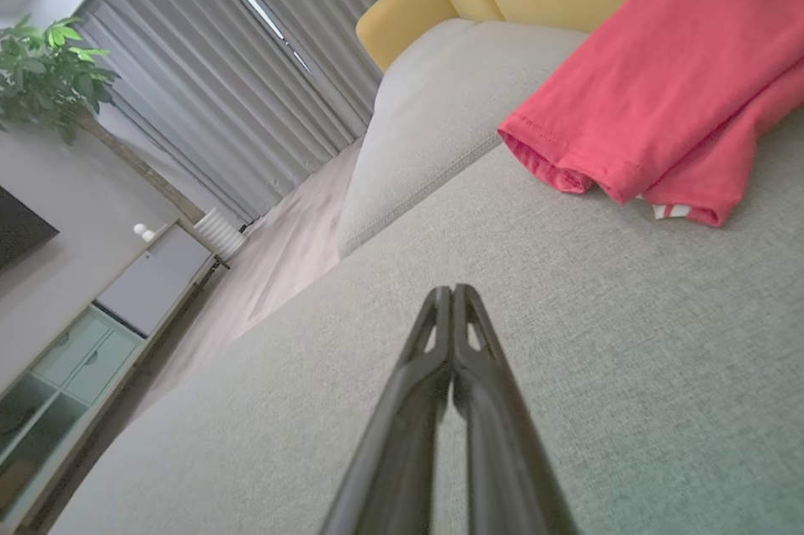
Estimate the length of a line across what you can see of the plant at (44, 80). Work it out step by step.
True size ~ 67.9 cm
Edge pixels: (36, 124), (56, 20)
Size in the image = sqrt((56 - 36)**2 + (124 - 20)**2) = 106 px
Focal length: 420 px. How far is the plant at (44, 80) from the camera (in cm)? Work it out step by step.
Distance from the camera = focal length * true size / size in the image = 420 * 67.9 / 106 = 269.0 cm
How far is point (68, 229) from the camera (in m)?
2.479
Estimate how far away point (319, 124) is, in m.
3.603
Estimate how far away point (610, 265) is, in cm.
20.8
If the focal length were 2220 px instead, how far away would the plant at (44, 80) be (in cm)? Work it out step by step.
Distance from the camera = focal length * true size / size in the image = 2220 * 67.9 / 106 = 1422.1 cm
